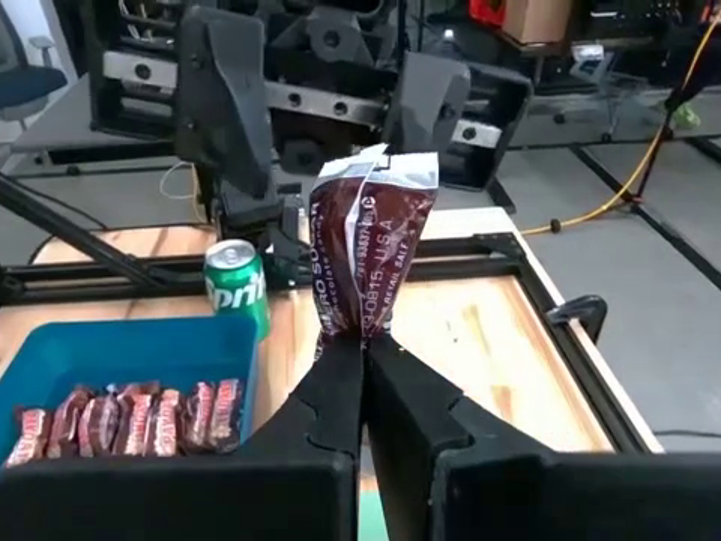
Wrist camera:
Query: Depth-wise, which is further back, pixel x=415, y=104 or pixel x=69, y=30?
Result: pixel x=69, y=30
Query: Depth-wise, which is further back, pixel x=688, y=376 or pixel x=242, y=143?
Result: pixel x=688, y=376
Query: Depth-wise, which is further back, pixel x=654, y=114 or pixel x=377, y=421?
Result: pixel x=654, y=114
Query: Compute the depth of pixel x=485, y=77 in camera coordinates. Say it as you would aloud.
Result: twenty-two centimetres
Query: how far between pixel x=377, y=421 and pixel x=69, y=30
Say it as you would aloud.
Result: three hundred seventy centimetres
Query: If you stretched a string from pixel x=415, y=104 straight to pixel x=654, y=114, how long would it be? Say it as you would aloud.
Result: three hundred seventy centimetres
